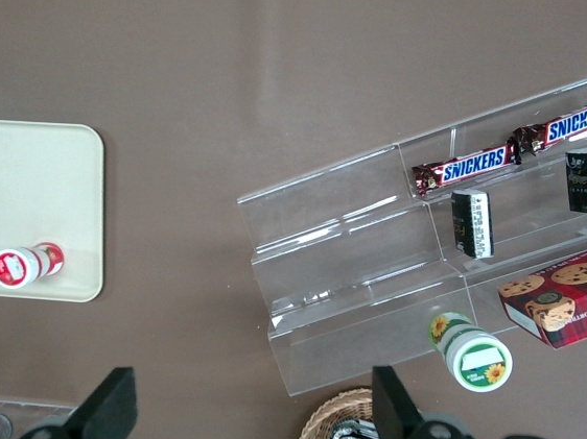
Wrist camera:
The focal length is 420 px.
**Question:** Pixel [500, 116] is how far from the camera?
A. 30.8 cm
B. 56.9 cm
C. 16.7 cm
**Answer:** B

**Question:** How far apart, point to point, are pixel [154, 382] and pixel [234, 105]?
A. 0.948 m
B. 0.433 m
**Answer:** B

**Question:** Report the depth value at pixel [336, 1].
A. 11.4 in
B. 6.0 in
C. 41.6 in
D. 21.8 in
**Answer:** D

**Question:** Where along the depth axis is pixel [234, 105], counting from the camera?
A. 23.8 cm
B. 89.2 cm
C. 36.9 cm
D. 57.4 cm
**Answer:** D

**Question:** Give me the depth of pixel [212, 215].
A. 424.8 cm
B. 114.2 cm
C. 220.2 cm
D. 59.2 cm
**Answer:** D

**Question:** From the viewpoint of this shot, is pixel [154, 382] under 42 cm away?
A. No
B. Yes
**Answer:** A

